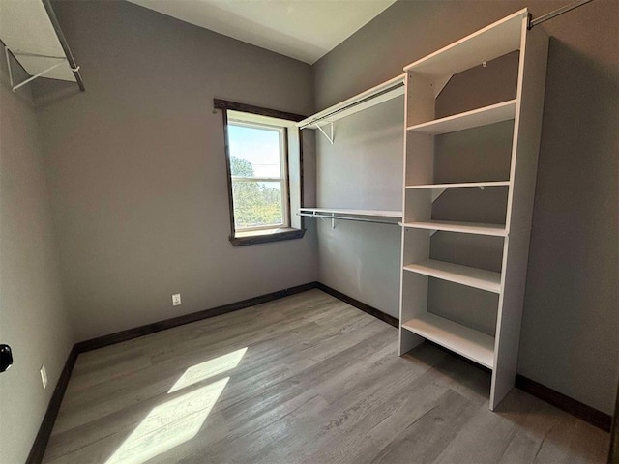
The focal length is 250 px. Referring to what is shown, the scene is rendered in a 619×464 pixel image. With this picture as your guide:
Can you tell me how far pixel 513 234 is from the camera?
1.31 meters

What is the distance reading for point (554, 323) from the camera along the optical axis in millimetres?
1419

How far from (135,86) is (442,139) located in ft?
8.06

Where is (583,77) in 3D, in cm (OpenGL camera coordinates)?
(136, 76, -124)

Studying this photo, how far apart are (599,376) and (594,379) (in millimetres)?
30

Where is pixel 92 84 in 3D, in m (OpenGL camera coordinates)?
(-1.64, 1.12, -1.89)

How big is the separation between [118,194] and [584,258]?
3.12 metres

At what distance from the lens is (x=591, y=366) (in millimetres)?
1314

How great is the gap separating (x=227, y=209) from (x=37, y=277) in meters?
1.44

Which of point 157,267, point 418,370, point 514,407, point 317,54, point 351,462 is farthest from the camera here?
point 317,54

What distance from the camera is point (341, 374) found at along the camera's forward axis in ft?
5.67

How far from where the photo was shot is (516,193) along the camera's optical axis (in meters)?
1.28

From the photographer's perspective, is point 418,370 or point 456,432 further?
point 418,370

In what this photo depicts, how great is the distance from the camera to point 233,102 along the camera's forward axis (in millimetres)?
2479

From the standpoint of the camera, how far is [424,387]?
1.61m

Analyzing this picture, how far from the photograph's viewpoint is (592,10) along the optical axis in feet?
3.90

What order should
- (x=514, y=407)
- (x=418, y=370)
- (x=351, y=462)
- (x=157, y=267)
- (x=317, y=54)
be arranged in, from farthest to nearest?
(x=317, y=54) > (x=157, y=267) > (x=418, y=370) > (x=514, y=407) > (x=351, y=462)

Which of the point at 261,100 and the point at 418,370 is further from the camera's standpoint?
the point at 261,100

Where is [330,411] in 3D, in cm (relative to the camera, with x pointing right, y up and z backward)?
(12, -103, -144)

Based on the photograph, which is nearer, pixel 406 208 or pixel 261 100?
pixel 406 208

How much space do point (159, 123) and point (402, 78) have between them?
6.52 feet

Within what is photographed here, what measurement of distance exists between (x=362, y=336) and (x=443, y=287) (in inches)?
31.2

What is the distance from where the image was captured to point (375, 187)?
239 centimetres
